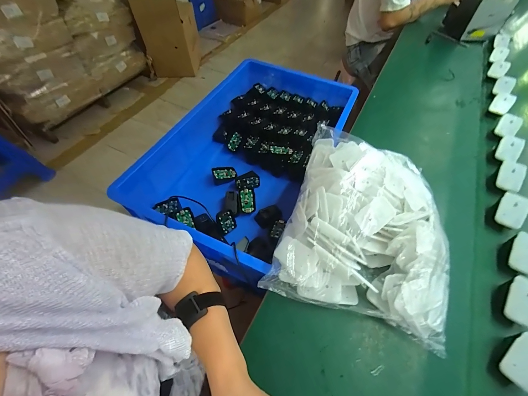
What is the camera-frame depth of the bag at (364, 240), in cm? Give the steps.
Opposite edges: (257, 283), (445, 355)
Actual size across the line of sight ≈ 38.0 cm
Size in the image = √((445 - 257)² + (355 - 283)²) = 201 px
Focal length ≈ 230 px
Depth = focal length · actual size / size in the image = 230 · 38.0 / 201 = 43.5 cm
